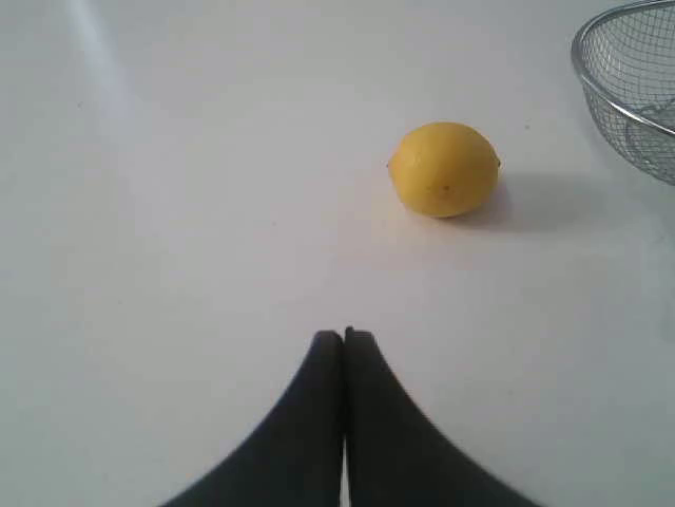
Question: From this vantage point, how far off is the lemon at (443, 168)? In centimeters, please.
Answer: I'd estimate 28.1 centimeters.

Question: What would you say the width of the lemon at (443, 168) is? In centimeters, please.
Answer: Probably around 6.0 centimeters.

